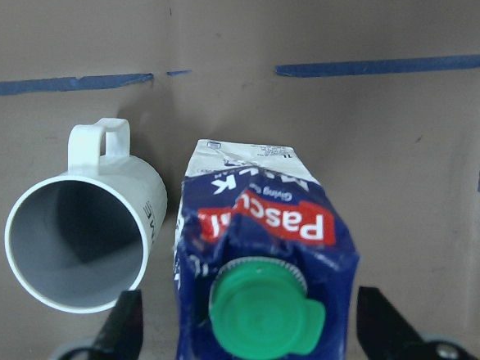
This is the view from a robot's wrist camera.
If you want to line up with the cup, is it a left or a right move?
=> Left
Does the TCP fall short of the cup after 300 mm along its heading? Yes or no?
=> No
